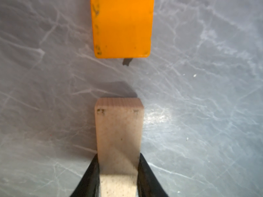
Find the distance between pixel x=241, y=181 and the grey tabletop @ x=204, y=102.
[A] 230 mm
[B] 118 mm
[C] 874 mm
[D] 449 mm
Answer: B
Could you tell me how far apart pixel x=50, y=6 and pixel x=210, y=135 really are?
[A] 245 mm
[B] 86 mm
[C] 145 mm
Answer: C
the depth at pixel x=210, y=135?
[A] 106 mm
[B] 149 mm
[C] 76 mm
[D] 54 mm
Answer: A
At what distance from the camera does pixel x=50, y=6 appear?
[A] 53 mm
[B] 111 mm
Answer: A
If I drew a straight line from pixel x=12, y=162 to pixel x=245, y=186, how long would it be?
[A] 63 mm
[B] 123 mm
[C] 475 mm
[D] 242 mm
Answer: D
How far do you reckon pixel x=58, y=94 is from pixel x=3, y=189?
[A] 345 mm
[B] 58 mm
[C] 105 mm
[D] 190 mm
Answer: C
